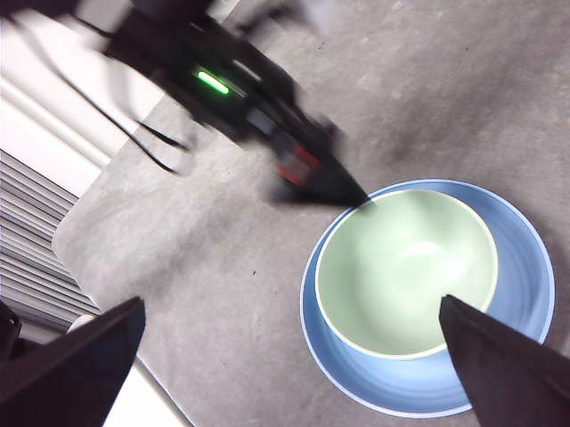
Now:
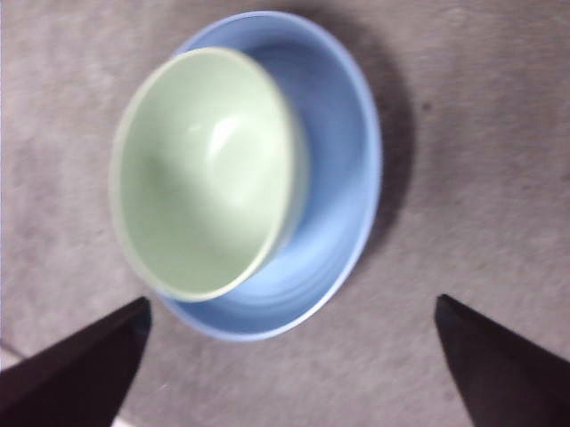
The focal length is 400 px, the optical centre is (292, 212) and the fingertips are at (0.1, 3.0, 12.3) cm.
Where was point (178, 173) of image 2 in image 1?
[364, 262]
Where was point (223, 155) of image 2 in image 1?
[405, 266]
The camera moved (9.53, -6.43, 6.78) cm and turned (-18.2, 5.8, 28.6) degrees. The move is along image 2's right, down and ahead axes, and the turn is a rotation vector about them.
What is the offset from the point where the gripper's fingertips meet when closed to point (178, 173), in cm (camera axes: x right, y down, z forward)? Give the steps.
In image 1: (364, 262)
Lens distortion: small
With the camera's turn undone = (364, 262) rotated by (18.2, -5.8, -28.6) degrees = (309, 108)
Parallax in x = 309 - 178 = 131 px
Pixels from centre = 309 - 292 = 17 px
Depth = (focal length * move right - pixels from centre * move ahead) / parallax = (400 * 9.53 - 17 * 6.78) / 131 = (3812 - 115.26) / 131 = 3696.74 / 131 = 28.2 cm
Right of the camera = (x - centre x) * depth / focal length = (178 - 292) * 28.2 / 400 = -8.0 cm
Down from the camera = (y - centre y) * depth / focal length = (173 - 212) * 28.2 / 400 = -2.7 cm
Offset = (right, down, depth) - fingertips = (-8.0, -2.7, 28.2) - (0.1, 3.0, 12.3) = (-8.1, -5.7, 15.9) cm
Between the fingers? no
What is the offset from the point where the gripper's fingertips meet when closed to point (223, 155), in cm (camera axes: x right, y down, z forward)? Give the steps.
In image 1: (405, 266)
Lens distortion: small
With the camera's turn undone = (405, 266) rotated by (18.2, -5.8, -28.6) degrees = (347, 92)
Parallax in x = 347 - 223 = 124 px
Pixels from centre = 347 - 292 = 55 px
Depth = (focal length * move right - pixels from centre * move ahead) / parallax = (400 * 9.53 - 55 * 6.78) / 124 = (3812 - 372.9) / 124 = 3439.1 / 124 = 27.7 cm
Right of the camera = (x - centre x) * depth / focal length = (223 - 292) * 27.7 / 400 = -4.8 cm
Down from the camera = (y - centre y) * depth / focal length = (155 - 212) * 27.7 / 400 = -3.9 cm
Offset = (right, down, depth) - fingertips = (-4.8, -3.9, 27.7) - (0.1, 3.0, 12.3) = (-4.9, -6.9, 15.4) cm
Between the fingers? no
